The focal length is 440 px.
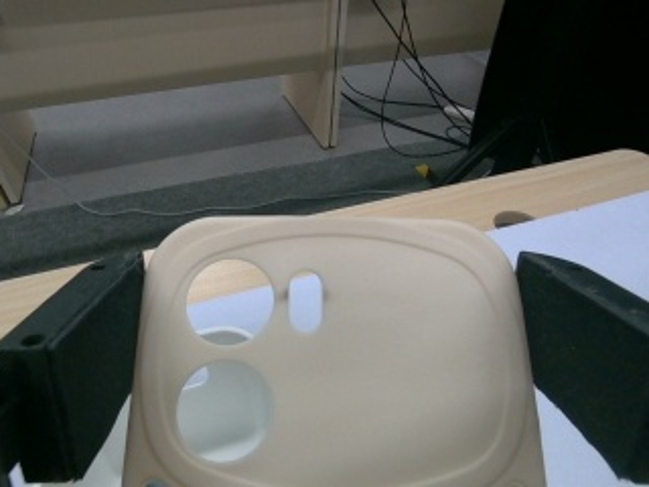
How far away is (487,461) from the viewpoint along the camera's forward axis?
0.086 meters

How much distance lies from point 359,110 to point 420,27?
552 mm

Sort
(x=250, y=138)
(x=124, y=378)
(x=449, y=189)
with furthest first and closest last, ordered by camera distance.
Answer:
1. (x=250, y=138)
2. (x=449, y=189)
3. (x=124, y=378)

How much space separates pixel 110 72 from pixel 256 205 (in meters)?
0.645

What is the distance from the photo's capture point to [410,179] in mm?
1663

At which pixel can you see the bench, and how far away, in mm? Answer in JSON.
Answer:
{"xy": [609, 181], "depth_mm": 536}

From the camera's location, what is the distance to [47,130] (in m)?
1.886

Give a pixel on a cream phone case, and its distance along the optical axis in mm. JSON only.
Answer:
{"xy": [329, 356], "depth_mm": 88}

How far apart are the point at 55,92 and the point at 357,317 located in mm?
1632

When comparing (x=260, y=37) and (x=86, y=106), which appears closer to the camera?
(x=260, y=37)

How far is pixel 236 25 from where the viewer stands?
1.428m

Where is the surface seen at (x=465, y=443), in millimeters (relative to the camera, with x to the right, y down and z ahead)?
(27, 39, 87)

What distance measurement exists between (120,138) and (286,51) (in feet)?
2.764

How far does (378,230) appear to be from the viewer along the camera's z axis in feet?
0.301

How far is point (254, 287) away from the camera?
394 mm

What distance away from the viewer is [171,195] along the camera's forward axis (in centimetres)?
156.0

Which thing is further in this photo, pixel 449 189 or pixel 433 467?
pixel 449 189

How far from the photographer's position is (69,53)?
1.306 metres

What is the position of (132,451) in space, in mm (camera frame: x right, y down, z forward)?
(-37, 40, 82)
